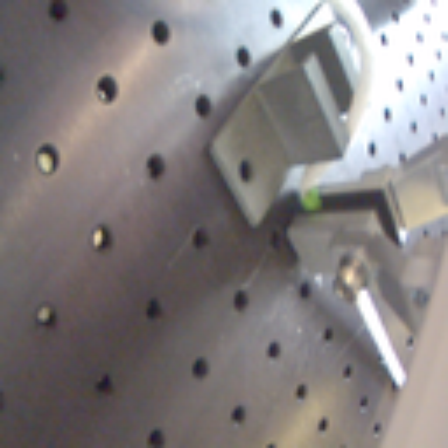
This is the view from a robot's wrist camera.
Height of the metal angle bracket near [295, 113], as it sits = 1.1 inches
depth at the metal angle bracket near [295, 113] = 5.1 inches
